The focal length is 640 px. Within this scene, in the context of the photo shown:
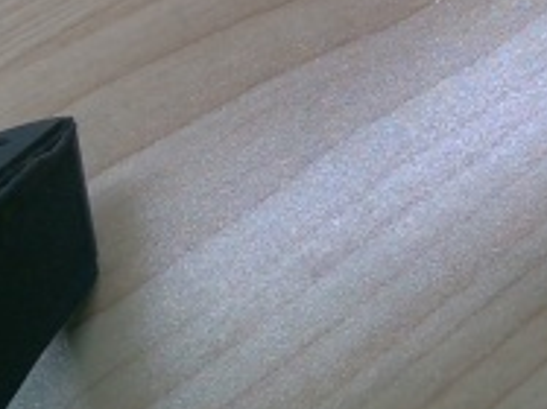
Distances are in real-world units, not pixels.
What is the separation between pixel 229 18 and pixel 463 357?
7.0cm

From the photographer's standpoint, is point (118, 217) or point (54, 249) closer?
point (54, 249)

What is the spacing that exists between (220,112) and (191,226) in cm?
2.0

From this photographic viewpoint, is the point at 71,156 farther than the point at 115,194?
No

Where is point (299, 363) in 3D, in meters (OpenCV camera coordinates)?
(0.004, 0.023, 0.094)

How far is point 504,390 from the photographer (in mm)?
89

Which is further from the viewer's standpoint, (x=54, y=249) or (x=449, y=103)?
(x=449, y=103)

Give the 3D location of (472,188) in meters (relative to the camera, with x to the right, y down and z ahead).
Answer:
(0.032, -0.003, 0.099)

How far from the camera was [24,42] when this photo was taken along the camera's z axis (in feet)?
0.384

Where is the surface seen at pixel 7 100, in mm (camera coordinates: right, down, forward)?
(-45, -18, 114)

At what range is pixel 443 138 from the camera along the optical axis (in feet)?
0.335

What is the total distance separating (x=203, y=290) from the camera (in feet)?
0.327

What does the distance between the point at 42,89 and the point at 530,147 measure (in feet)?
0.273

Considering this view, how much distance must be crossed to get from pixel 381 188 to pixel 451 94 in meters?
0.021

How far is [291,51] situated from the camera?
11.0 centimetres

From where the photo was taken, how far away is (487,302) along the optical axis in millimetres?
93

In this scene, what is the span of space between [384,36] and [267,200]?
0.036 metres

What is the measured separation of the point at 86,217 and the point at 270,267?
0.028 m

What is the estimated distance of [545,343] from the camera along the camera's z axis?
0.090 metres

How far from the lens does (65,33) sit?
0.383 ft

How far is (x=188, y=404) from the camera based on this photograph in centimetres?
9.5
